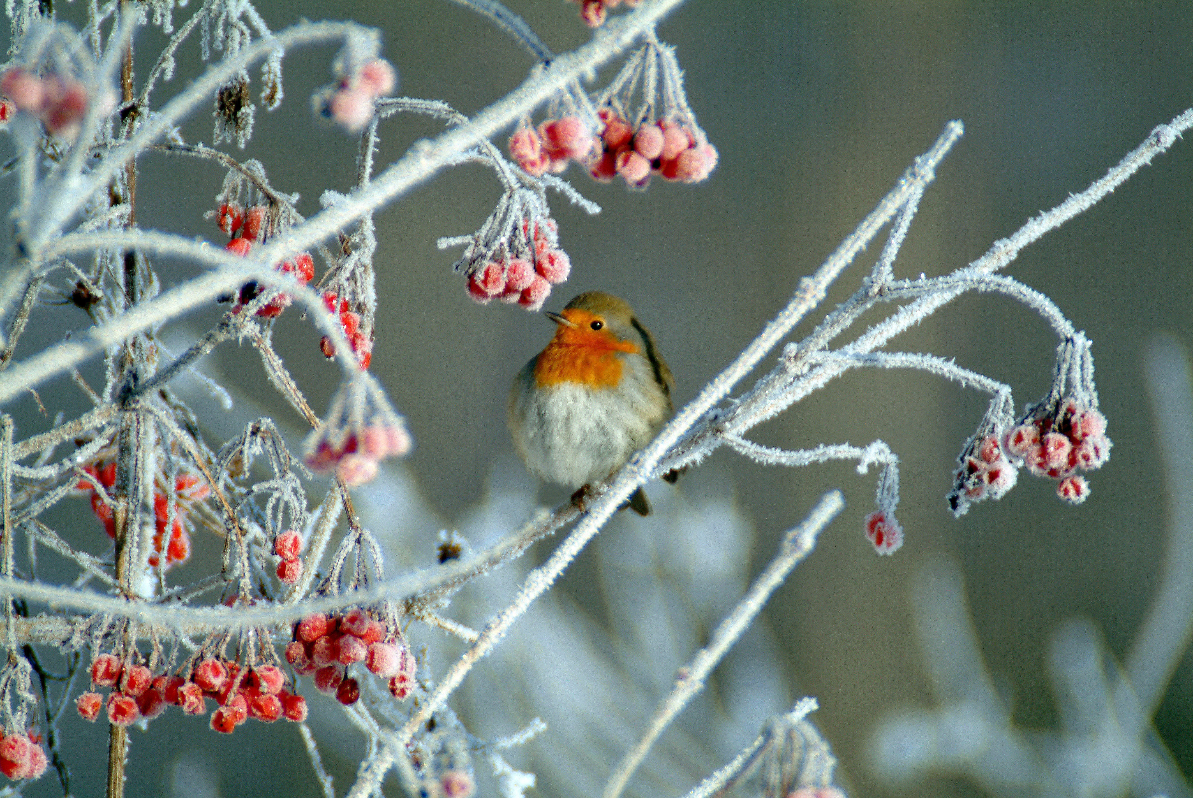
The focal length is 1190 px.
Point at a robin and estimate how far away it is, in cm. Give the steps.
Position in the image: (591, 396)
Opposite edges: (571, 499), (614, 298)
Size in the image = √((614 − 571)² + (499 − 298)²) = 206 px
Real size ≈ 10.0 cm
Depth = focal length × real size / size in the image = 1190 × 10.0 / 206 = 57.8 cm
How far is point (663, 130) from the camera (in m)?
0.325
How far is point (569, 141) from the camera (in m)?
0.305
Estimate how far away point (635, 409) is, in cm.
57.1
